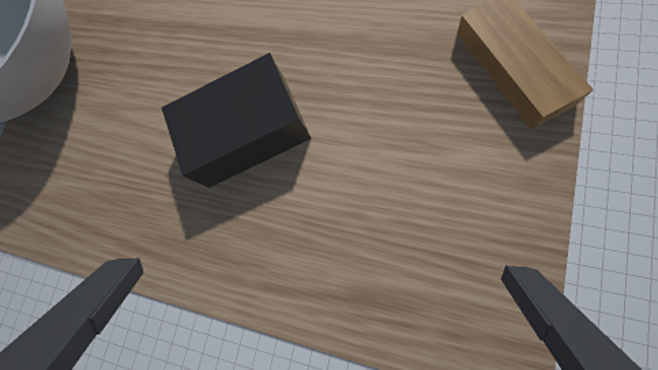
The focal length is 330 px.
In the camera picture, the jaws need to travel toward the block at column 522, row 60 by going up.
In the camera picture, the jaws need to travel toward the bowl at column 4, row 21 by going up.
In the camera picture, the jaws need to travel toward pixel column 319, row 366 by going down.
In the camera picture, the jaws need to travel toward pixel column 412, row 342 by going down.
